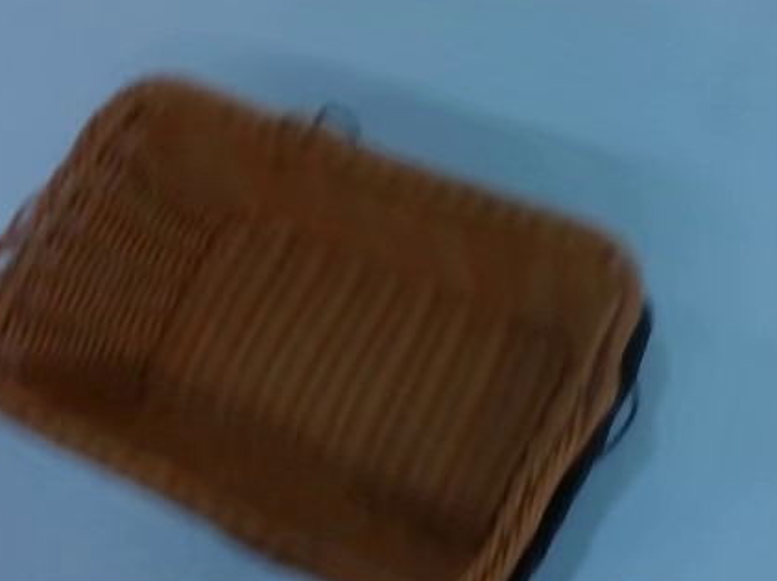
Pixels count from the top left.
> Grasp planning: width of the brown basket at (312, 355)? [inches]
Roughly 7.3 in.
